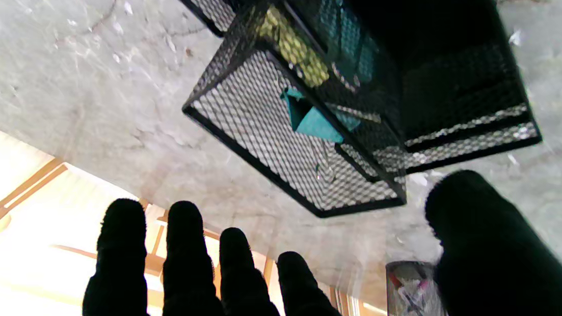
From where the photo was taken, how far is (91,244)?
38.1 cm

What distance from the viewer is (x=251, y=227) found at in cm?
45.9

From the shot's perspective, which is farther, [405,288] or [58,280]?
[405,288]

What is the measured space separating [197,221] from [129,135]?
0.762 feet

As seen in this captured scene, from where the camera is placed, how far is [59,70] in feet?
0.817

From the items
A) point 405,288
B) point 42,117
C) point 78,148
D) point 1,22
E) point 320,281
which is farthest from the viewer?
point 320,281

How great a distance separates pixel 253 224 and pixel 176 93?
26.5 cm

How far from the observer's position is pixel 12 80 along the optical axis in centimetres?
27.1

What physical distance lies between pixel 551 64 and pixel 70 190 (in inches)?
21.14

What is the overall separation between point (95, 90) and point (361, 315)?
0.722 metres

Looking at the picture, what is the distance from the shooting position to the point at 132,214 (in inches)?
4.37

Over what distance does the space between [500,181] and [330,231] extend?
0.216 metres

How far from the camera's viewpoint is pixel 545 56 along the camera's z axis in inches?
6.55

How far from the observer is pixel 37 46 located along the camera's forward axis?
0.752 ft

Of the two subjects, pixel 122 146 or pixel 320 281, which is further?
pixel 320 281

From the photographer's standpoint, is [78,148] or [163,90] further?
[78,148]

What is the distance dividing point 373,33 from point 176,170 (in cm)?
28.3

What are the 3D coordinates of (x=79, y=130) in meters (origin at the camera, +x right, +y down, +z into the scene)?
(-0.245, -0.034, 0.323)

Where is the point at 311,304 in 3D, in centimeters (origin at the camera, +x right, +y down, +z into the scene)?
(1.2, 5.8, 10.9)

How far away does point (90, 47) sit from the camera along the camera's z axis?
0.220 meters

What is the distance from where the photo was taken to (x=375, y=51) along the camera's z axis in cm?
16.4

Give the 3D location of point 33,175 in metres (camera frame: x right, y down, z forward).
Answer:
(-0.354, 0.025, 0.373)

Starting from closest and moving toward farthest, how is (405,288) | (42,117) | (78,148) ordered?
(42,117) → (78,148) → (405,288)
